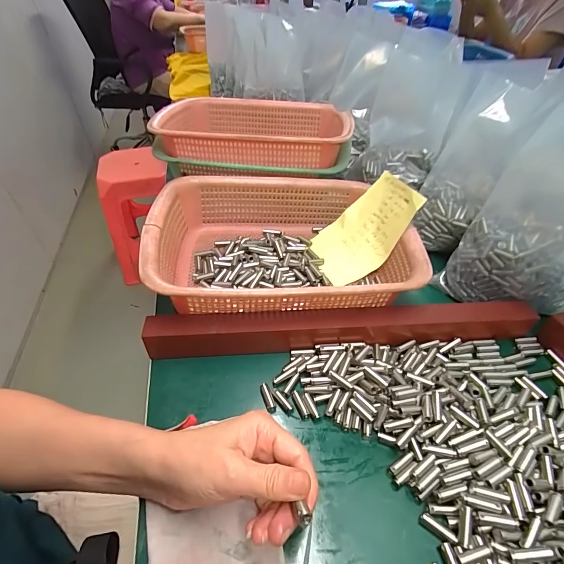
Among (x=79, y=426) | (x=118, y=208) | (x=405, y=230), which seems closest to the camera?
(x=79, y=426)

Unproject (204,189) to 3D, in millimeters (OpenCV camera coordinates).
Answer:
(-103, -122, 448)

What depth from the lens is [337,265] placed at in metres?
0.446

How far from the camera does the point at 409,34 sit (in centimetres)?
58.1

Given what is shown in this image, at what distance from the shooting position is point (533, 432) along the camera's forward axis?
10.89 inches

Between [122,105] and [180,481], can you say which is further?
[122,105]

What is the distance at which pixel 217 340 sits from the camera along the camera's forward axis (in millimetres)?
325

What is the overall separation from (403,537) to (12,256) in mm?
1900

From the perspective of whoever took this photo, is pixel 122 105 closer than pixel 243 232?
No

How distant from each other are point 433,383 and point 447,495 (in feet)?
0.294

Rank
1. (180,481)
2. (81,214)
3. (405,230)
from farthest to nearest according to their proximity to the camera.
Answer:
(81,214) → (405,230) → (180,481)

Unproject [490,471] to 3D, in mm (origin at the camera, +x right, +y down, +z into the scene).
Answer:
(157, 143, 254)

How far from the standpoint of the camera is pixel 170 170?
1.660 ft

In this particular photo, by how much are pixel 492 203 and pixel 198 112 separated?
505mm

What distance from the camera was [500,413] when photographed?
286 millimetres

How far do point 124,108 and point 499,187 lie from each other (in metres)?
2.232

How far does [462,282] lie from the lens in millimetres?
395

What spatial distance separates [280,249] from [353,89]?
362 millimetres

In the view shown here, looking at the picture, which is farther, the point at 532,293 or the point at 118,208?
the point at 118,208

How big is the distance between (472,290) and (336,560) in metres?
0.303

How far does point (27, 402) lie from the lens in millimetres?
271

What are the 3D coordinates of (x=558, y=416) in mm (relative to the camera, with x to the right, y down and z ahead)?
(248, 121, 303)

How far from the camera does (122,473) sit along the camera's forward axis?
0.229 m
